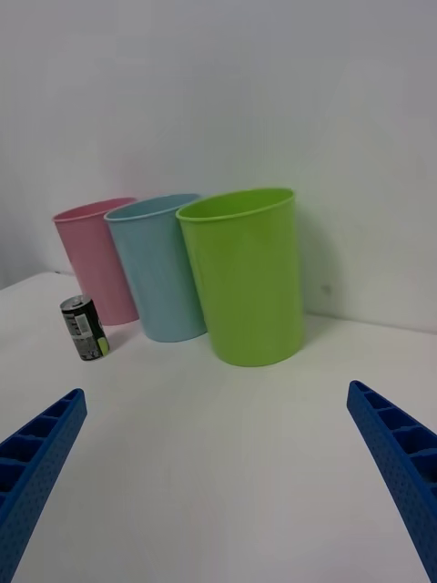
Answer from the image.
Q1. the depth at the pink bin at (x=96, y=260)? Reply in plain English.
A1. Looking through the camera, the pink bin at (x=96, y=260) is about 666 mm away.

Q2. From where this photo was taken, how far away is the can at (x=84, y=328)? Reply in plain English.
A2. The can at (x=84, y=328) is at a depth of 583 mm.

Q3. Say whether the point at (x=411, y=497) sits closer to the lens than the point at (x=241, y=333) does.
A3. Yes.

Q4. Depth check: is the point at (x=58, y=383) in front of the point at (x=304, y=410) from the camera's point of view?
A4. No.

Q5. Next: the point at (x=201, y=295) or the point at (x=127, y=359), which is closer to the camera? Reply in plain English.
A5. Between the point at (x=201, y=295) and the point at (x=127, y=359), the one closer to the camera is the point at (x=201, y=295).

